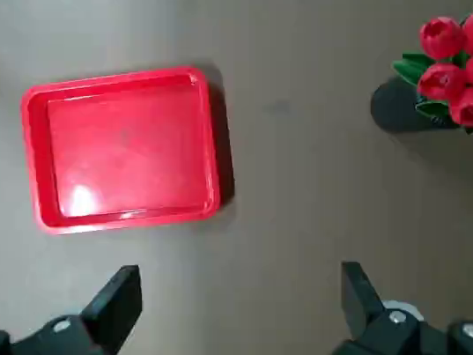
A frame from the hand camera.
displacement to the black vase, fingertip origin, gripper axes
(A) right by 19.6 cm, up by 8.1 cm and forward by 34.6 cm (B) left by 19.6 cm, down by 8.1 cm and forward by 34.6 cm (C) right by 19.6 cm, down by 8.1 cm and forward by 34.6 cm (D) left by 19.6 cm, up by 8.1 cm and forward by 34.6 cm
A

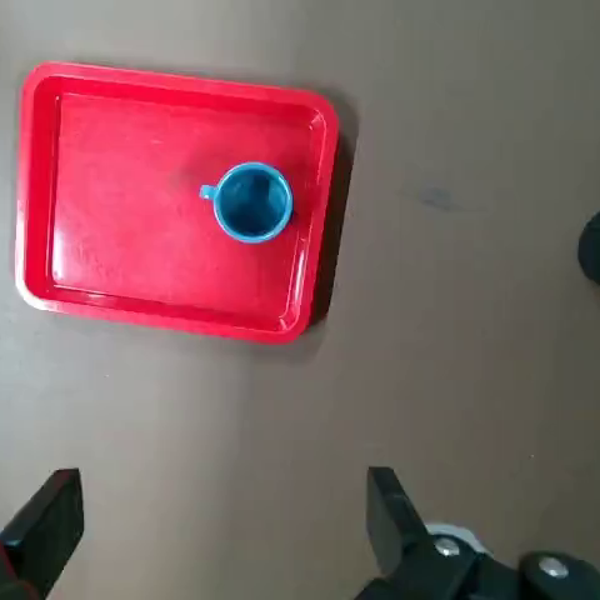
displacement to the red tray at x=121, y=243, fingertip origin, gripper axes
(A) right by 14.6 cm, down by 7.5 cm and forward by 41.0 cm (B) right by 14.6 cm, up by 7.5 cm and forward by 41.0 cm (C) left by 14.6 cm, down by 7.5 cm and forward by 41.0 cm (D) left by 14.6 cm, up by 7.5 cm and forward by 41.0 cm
D

